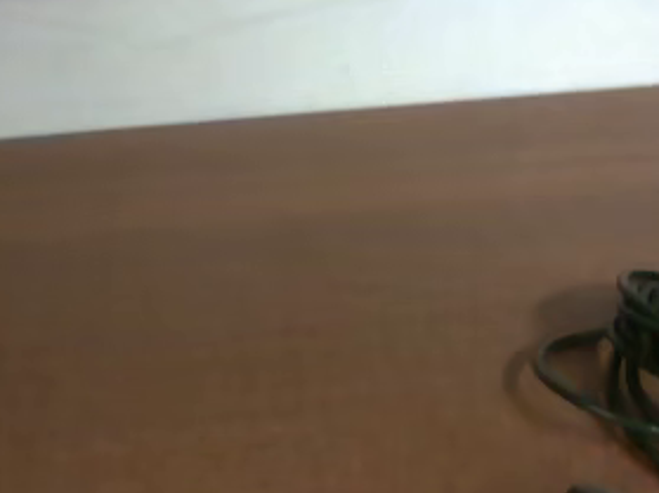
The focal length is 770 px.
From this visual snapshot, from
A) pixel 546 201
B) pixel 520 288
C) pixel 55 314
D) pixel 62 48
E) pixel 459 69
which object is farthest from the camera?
pixel 459 69

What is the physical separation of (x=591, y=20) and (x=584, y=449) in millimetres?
402

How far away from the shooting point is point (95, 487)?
0.333m

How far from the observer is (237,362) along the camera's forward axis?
40.3 centimetres

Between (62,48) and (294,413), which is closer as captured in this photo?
(294,413)

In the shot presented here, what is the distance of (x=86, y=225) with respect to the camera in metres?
0.504

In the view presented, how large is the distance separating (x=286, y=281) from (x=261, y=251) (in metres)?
0.035

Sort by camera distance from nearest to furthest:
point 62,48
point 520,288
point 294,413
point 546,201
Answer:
point 294,413 → point 520,288 → point 546,201 → point 62,48

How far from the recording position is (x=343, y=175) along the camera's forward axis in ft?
1.847

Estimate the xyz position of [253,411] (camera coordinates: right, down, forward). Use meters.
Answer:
(-0.038, 0.081, 0.376)

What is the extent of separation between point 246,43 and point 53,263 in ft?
0.806

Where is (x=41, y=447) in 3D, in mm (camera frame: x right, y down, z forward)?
(-138, 96, 350)

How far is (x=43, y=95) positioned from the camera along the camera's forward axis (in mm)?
596

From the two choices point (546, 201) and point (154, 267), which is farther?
point (546, 201)

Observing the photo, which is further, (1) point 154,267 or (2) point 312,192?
(2) point 312,192

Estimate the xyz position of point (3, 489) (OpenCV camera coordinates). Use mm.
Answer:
(-148, 111, 329)

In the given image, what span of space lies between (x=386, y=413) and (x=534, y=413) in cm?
7.0

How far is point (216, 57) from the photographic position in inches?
23.96

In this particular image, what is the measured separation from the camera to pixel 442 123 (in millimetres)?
631

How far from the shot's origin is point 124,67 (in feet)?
1.959

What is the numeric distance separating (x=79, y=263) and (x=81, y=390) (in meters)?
0.113

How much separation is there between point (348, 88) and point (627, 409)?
1.153 feet

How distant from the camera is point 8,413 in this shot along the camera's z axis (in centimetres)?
36.5
